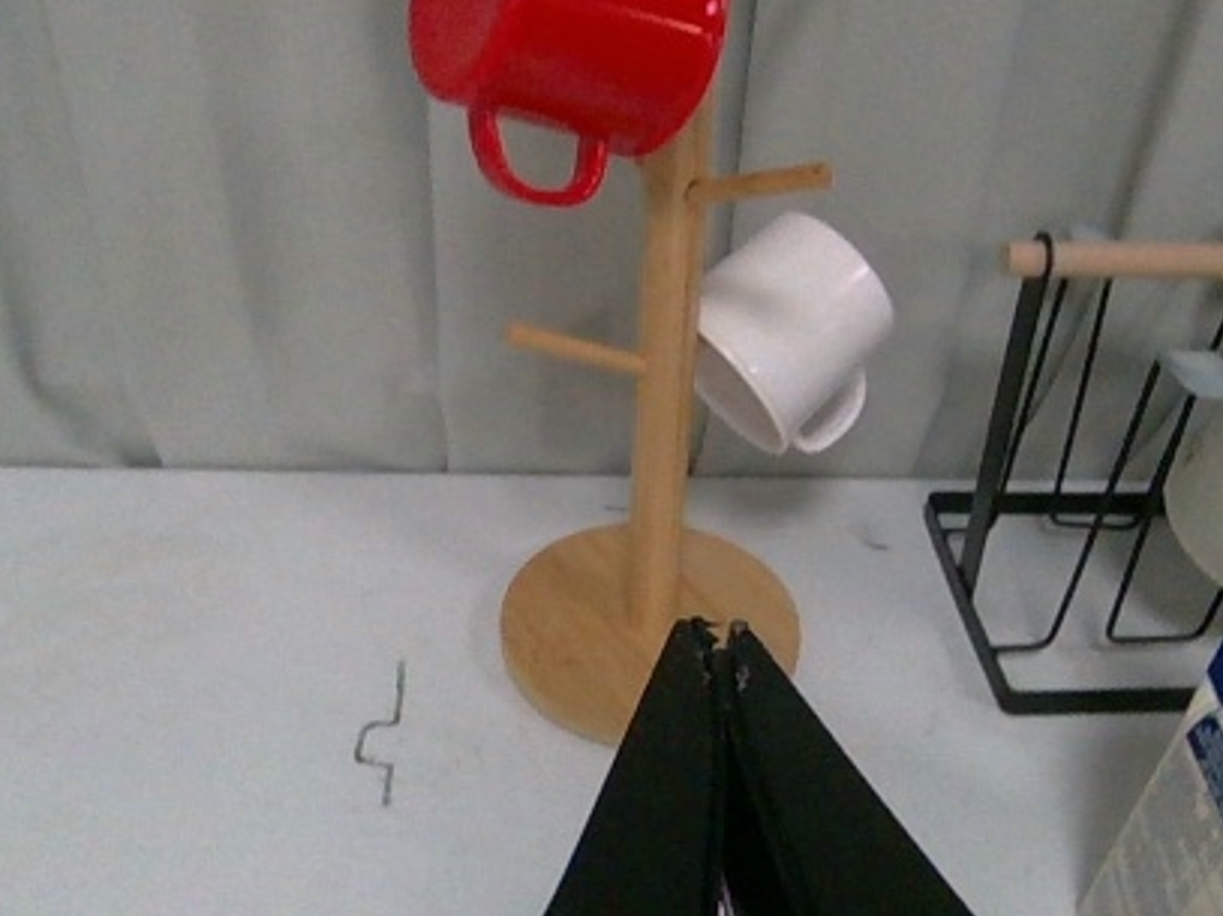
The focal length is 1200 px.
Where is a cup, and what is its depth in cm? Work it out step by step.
Pixel: (563, 7)
Endpoints: (411, 9), (711, 82)
Size in the image = √((711 − 411)² + (82 − 9)²) = 309 px
True size ≈ 9.1 cm
Depth = focal length × true size ÷ size in the image = 1200 × 9.1 ÷ 309 = 35.3 cm
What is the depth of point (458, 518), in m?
0.580
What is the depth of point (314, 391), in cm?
56.6
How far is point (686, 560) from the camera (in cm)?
53.6
